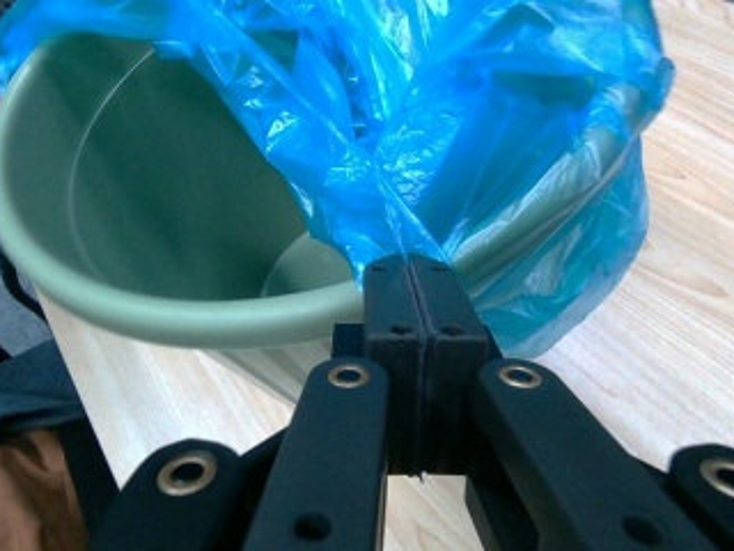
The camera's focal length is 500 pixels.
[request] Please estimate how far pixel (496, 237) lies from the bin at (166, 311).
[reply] Roughly 7.0 centimetres.
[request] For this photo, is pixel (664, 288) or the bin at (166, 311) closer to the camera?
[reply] That's the bin at (166, 311).
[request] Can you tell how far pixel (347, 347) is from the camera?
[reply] Roughly 8.8 centimetres from the viewpoint.
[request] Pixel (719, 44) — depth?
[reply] Roughly 40.7 centimetres.
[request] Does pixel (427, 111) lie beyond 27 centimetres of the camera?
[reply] no
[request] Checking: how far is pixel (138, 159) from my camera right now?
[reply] Somewhere near 20.5 centimetres.
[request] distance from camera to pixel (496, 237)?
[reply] About 10.5 centimetres.
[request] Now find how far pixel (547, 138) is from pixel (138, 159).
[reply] About 16.1 centimetres, straight-line.
